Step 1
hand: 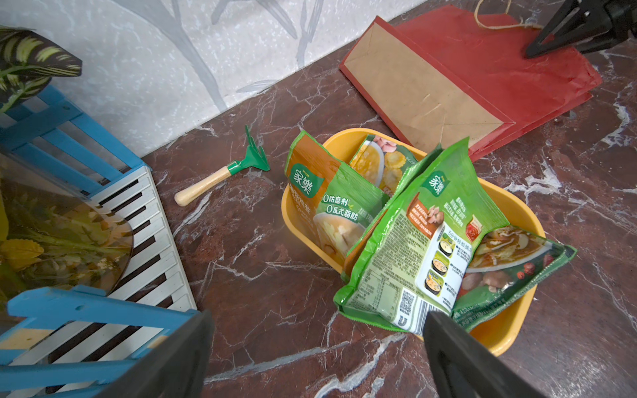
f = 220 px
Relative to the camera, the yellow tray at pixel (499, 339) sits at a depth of 17 centimetres.
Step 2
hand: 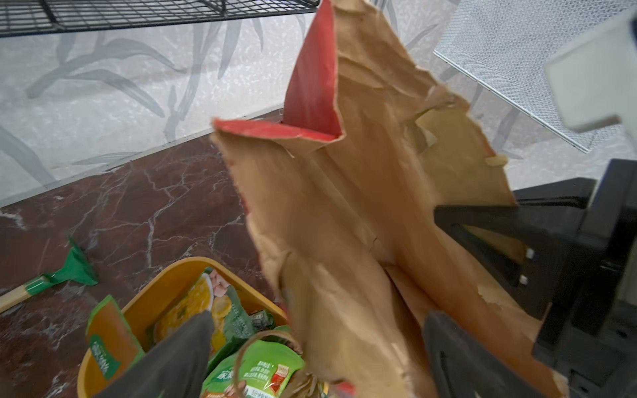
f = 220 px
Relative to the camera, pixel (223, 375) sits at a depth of 19 centimetres.
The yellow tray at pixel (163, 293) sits 29 centimetres from the camera.
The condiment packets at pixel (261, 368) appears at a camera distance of 24 centimetres.
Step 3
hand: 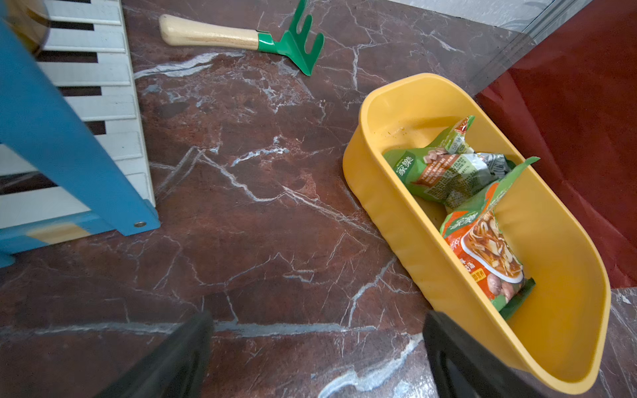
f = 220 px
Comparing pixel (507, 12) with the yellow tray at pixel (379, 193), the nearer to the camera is the yellow tray at pixel (379, 193).
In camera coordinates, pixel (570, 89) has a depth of 28 centimetres.
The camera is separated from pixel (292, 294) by 17 centimetres.
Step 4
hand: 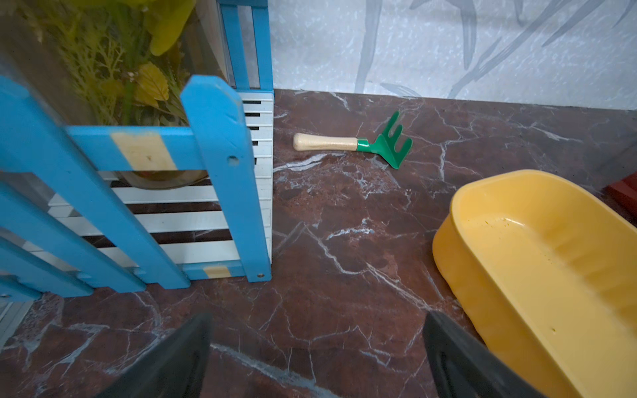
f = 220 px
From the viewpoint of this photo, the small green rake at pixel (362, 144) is 31 centimetres away.
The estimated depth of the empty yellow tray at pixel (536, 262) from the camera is 24 centimetres.
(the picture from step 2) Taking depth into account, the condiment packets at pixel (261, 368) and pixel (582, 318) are 25 centimetres apart.
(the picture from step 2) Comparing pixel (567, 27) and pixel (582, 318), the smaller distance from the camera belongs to pixel (582, 318).
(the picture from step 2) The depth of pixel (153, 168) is 43 centimetres.
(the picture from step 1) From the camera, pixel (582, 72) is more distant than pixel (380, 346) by 9 centimetres.
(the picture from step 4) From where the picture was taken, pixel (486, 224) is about 26 centimetres away.
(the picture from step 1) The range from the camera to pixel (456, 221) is 21 centimetres.
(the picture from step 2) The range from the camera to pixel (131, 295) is 32 centimetres.
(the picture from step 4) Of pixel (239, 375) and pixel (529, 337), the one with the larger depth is pixel (239, 375).
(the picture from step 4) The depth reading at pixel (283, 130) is 34 centimetres.
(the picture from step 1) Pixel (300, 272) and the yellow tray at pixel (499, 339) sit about 20 centimetres from each other.
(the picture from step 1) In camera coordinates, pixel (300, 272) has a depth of 28 centimetres.
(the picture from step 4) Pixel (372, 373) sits 17 centimetres from the camera.
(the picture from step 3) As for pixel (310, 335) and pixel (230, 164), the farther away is pixel (230, 164).
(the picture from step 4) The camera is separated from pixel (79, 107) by 17 centimetres.
